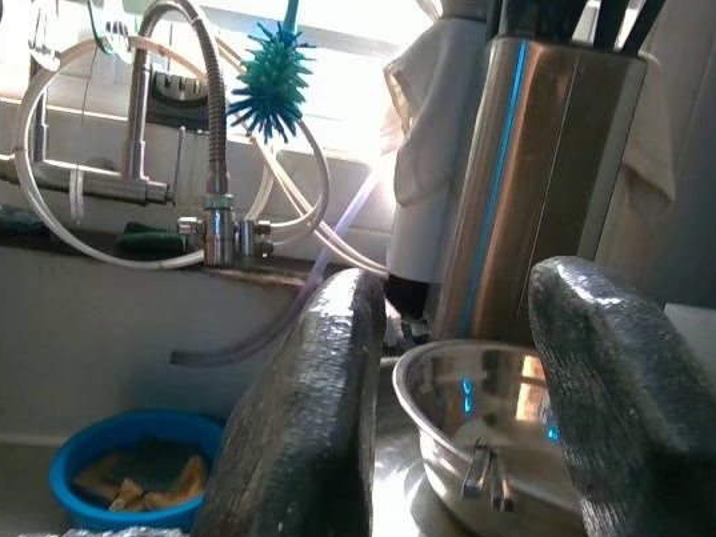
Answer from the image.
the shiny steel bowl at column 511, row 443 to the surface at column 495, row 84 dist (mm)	232
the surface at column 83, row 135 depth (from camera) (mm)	550
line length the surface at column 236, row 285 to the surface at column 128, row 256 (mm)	106
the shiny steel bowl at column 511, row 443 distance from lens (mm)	259
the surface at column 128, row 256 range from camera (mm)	511
